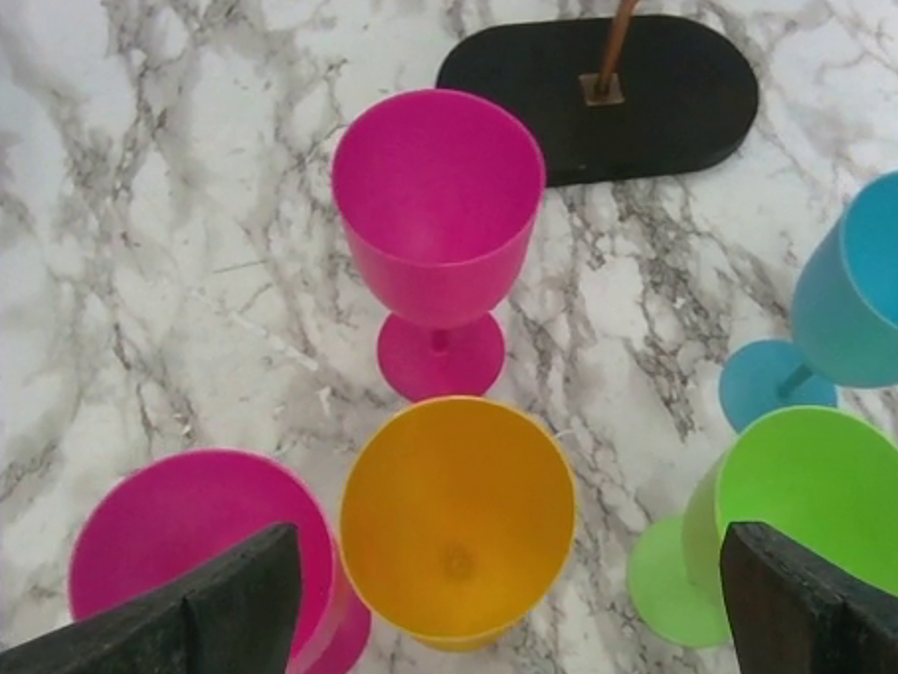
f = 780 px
After a 3 in push forward along its pointing axis, is the end effector still shy of the green cup at (817, 475)? True or false?
true

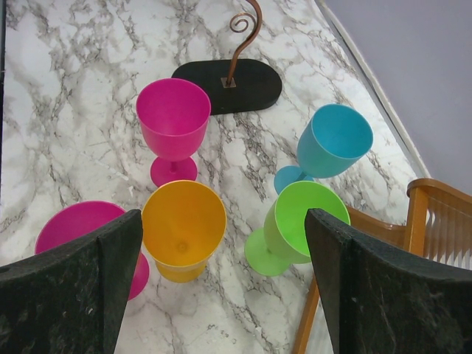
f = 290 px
After a 4 in push forward along its pointing axis, is the end effector still shy of the green cup at (276, 246)? True or false?
false

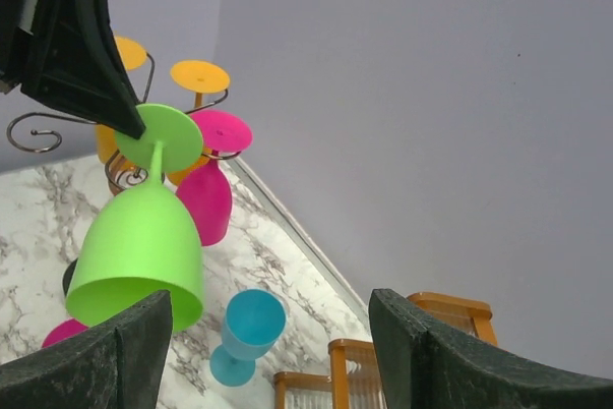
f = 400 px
After a 2 in push forward along its pointing axis, is the end effector still shy of the green cup at (141, 248)? True or false?
true

